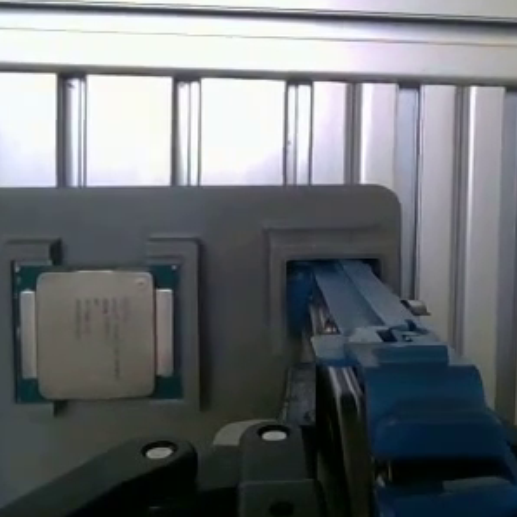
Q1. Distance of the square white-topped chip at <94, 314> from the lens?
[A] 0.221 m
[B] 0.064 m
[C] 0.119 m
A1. A

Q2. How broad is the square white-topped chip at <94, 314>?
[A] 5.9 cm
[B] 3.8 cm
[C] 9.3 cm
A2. B

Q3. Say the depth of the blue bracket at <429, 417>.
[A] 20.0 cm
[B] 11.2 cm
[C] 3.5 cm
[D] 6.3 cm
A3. B

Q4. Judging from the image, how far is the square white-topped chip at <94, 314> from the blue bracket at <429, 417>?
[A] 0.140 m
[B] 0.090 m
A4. A

